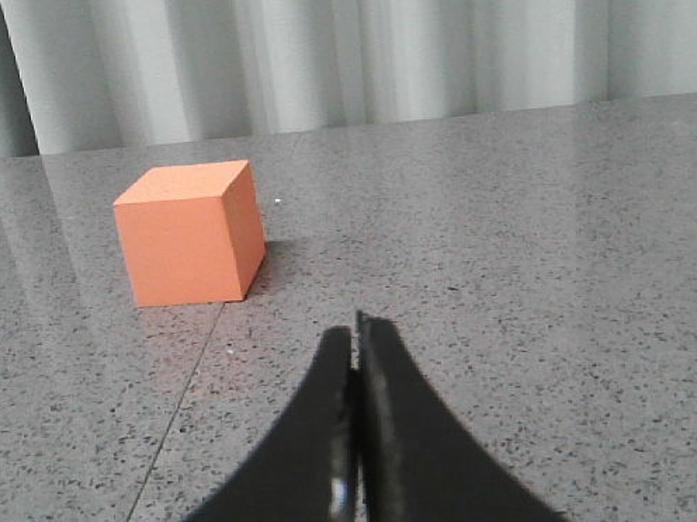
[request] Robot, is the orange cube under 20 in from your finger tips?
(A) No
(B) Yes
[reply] B
